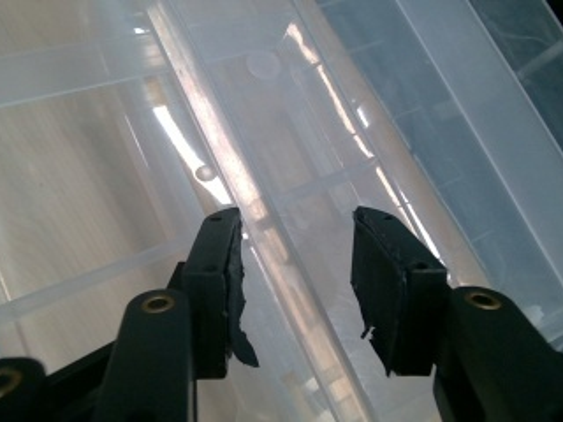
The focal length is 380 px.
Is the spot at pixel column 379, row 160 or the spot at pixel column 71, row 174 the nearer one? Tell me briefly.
The spot at pixel column 71, row 174, I think.
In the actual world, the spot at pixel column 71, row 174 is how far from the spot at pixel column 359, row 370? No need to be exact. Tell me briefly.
Straight line: 26 centimeters.
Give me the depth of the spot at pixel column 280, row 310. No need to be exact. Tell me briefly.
Close to 29 centimeters.
